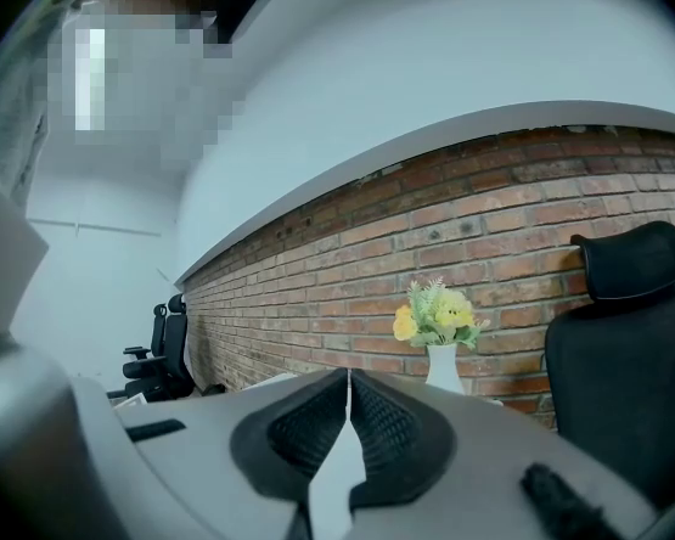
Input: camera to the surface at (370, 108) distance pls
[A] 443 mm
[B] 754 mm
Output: A
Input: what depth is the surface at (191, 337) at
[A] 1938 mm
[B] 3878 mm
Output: A
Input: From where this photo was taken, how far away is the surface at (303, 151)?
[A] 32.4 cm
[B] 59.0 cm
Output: B
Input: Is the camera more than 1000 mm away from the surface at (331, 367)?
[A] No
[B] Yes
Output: A
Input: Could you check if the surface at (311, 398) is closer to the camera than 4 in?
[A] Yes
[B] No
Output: A
